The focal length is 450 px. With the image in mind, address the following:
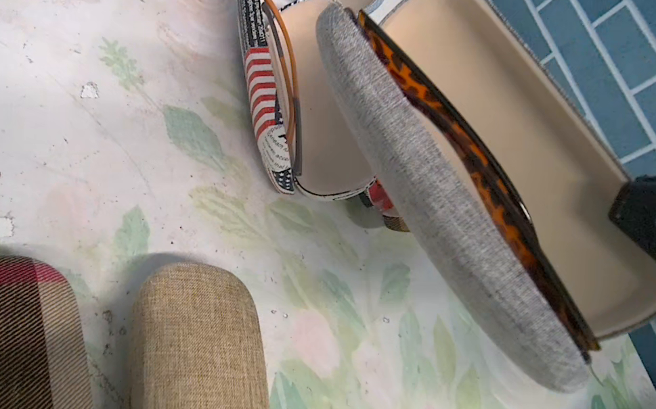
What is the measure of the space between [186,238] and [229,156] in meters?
0.07

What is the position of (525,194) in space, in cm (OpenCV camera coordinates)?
(8.5, -0.4, 22.3)

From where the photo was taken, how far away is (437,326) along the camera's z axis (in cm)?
35.5

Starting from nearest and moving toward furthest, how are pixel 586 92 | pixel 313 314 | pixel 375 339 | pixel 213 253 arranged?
pixel 213 253
pixel 313 314
pixel 375 339
pixel 586 92

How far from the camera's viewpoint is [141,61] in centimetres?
26.9

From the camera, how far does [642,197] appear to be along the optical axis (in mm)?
193

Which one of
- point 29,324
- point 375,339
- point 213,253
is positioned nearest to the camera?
point 29,324

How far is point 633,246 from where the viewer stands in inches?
8.20

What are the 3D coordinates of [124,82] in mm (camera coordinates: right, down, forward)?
(-123, -68, 256)

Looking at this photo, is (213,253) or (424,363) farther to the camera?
(424,363)

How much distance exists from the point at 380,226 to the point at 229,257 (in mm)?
138

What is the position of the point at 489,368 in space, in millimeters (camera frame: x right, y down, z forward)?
(119, 119, 376)

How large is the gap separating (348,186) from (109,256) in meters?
0.15

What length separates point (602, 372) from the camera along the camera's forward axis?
49.1cm

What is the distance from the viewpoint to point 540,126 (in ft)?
0.73

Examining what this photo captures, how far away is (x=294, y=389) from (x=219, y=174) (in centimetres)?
12.6

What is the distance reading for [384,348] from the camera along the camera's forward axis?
310 mm

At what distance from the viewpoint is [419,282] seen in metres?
0.36

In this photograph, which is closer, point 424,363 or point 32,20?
point 32,20

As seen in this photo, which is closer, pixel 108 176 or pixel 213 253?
pixel 108 176

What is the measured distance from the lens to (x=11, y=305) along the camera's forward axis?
0.15 m

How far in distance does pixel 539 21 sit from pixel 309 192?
524mm

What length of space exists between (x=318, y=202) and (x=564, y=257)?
152 mm
